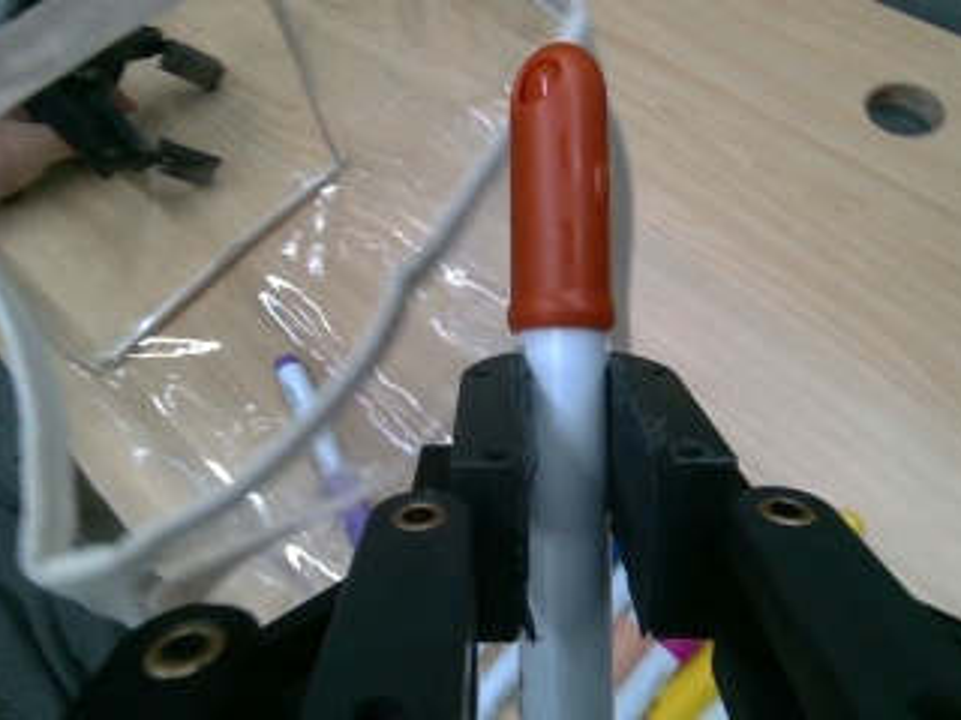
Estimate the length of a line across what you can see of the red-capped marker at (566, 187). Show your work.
Real size ≈ 1.7 cm
Endpoints: (512, 187), (608, 187)
Size in the image = 608 − 512 = 96 px
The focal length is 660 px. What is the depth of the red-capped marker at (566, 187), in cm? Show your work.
Distance from the camera = focal length × real size ÷ size in the image = 660 × 1.7 ÷ 96 = 11.7 cm
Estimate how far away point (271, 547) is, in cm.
33.1
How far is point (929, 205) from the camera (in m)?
0.395
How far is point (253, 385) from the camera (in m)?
0.373
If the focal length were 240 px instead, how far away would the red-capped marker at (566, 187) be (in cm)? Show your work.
Distance from the camera = focal length × real size ÷ size in the image = 240 × 1.7 ÷ 96 = 4.2 cm
